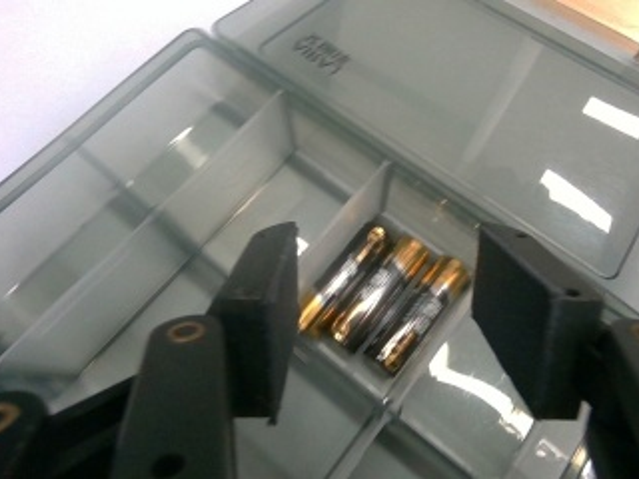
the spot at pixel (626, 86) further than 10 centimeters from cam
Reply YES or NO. YES
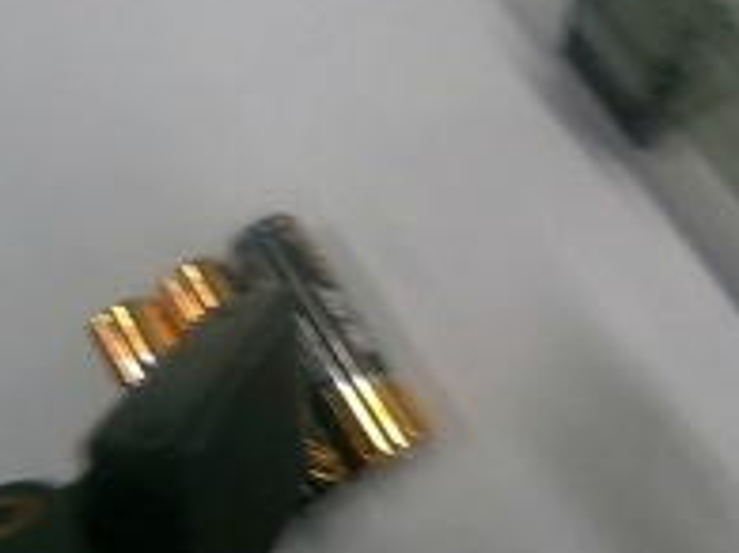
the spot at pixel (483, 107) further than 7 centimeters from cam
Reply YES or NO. YES
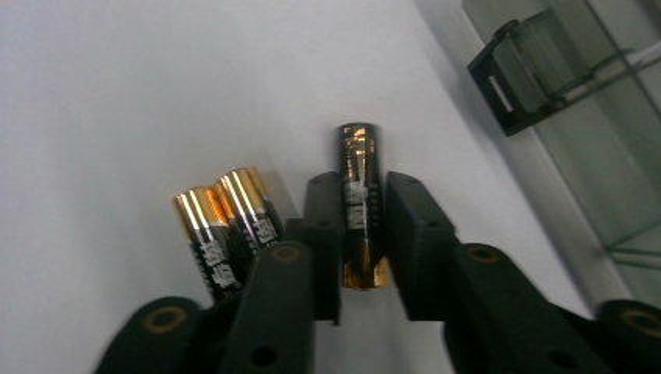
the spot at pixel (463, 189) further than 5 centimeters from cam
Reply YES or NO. YES
